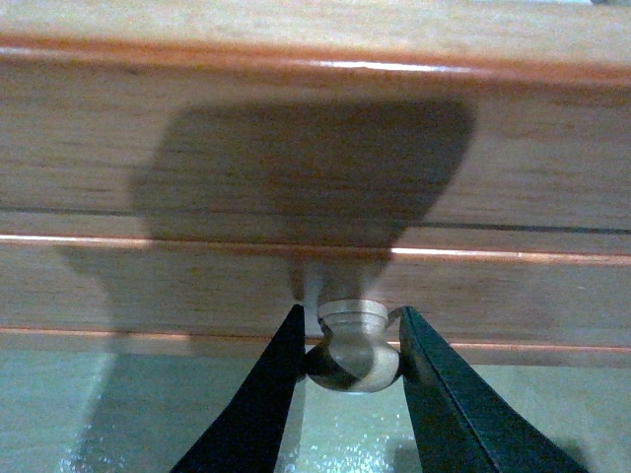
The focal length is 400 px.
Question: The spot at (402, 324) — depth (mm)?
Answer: 92 millimeters

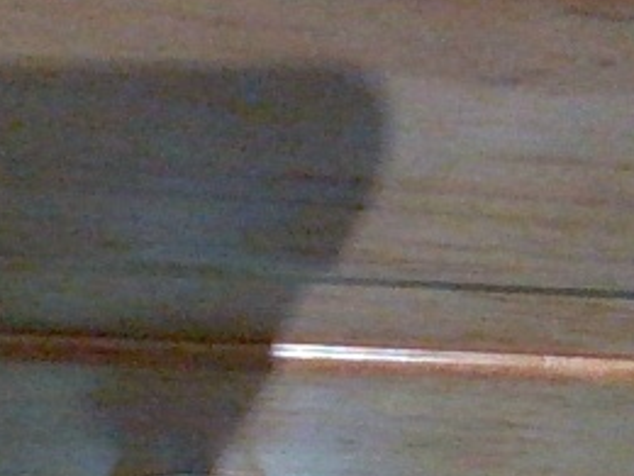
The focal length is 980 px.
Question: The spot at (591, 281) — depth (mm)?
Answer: 79 millimeters

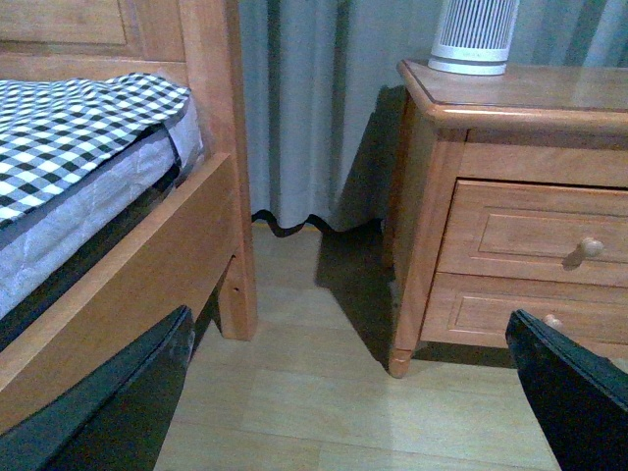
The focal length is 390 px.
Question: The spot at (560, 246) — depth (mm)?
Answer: 518 millimeters

